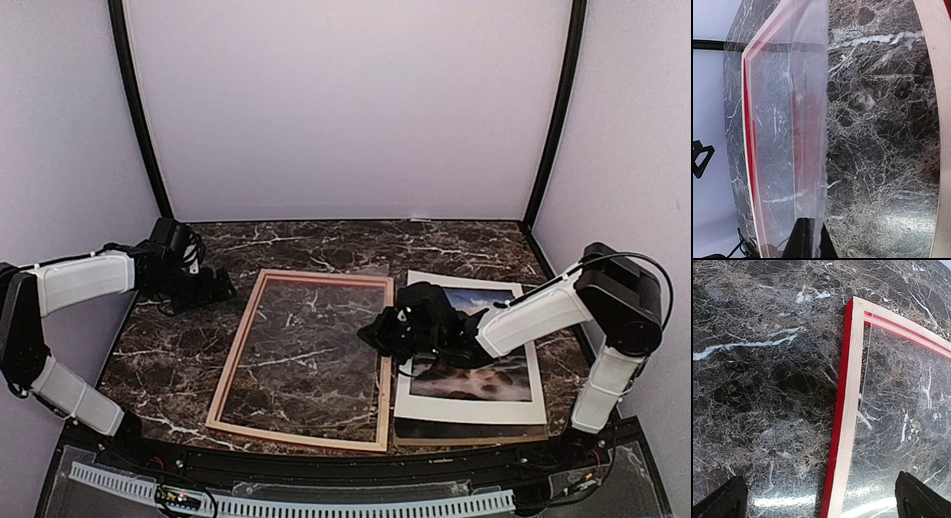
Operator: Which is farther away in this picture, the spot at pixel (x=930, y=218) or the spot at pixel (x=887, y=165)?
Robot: The spot at pixel (x=887, y=165)
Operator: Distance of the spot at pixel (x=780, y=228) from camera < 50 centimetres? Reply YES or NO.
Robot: YES
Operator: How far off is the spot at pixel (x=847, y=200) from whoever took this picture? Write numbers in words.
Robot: Sixteen centimetres
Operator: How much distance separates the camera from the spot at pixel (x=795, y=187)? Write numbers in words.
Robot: Twenty-two centimetres
